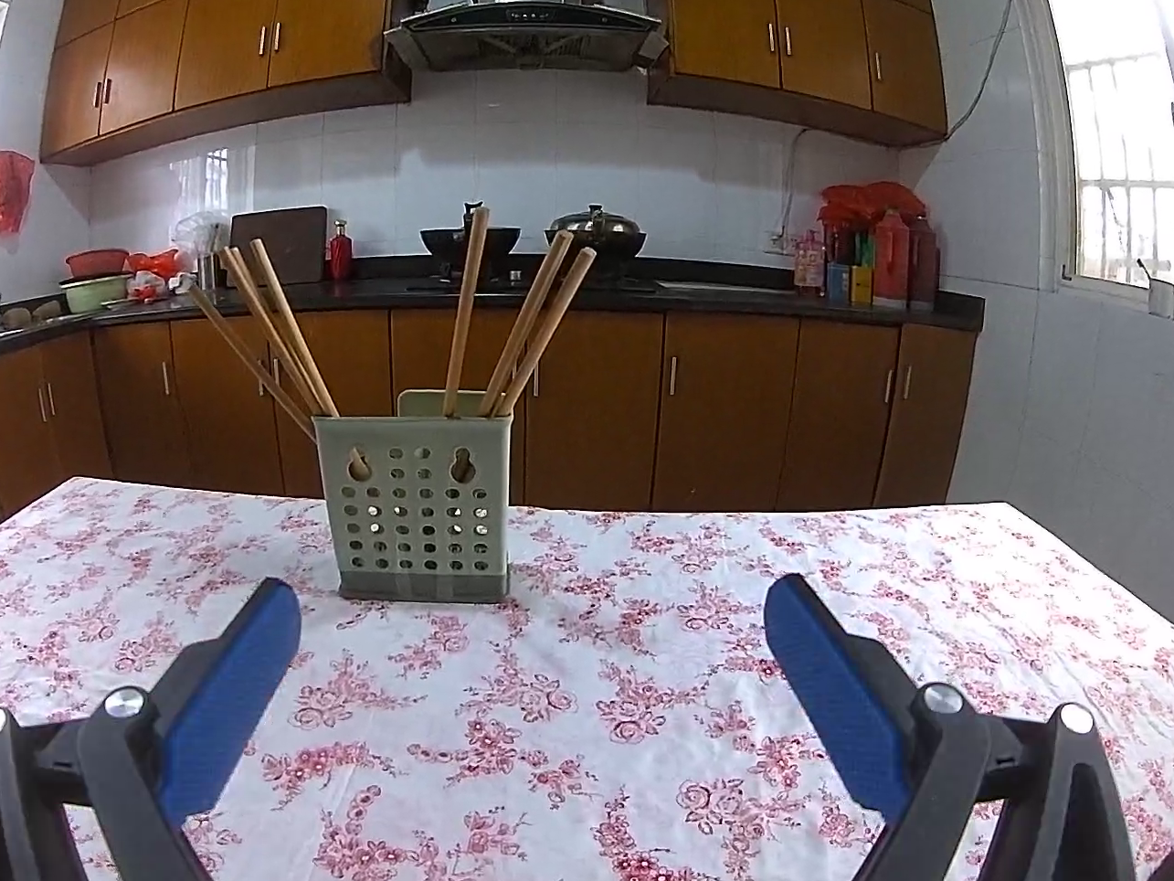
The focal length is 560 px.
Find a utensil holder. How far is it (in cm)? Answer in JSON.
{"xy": [422, 535], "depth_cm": 36.9}
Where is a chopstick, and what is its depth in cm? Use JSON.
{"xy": [559, 246], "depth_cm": 28.5}
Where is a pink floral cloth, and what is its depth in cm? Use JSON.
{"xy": [569, 799], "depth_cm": 22.5}
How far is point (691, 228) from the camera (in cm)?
190.0
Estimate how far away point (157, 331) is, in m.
1.45
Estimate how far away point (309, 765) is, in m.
0.23
